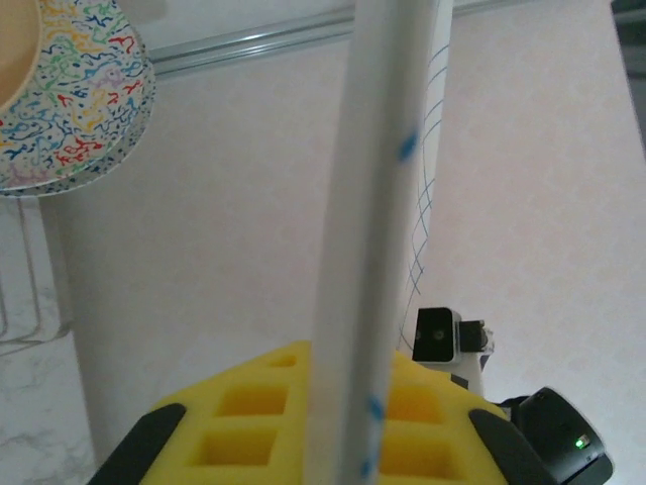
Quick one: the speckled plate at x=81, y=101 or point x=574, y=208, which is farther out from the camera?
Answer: Point x=574, y=208
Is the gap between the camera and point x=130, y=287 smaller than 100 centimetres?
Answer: Yes
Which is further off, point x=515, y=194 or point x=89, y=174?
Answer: Point x=515, y=194
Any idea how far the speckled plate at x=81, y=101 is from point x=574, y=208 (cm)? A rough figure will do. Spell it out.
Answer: Seventy centimetres
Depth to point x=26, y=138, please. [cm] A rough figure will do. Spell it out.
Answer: Thirty-six centimetres
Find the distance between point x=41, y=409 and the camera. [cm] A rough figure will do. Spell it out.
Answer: Forty-nine centimetres
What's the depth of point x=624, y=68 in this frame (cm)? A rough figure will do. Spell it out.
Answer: Sixty-five centimetres
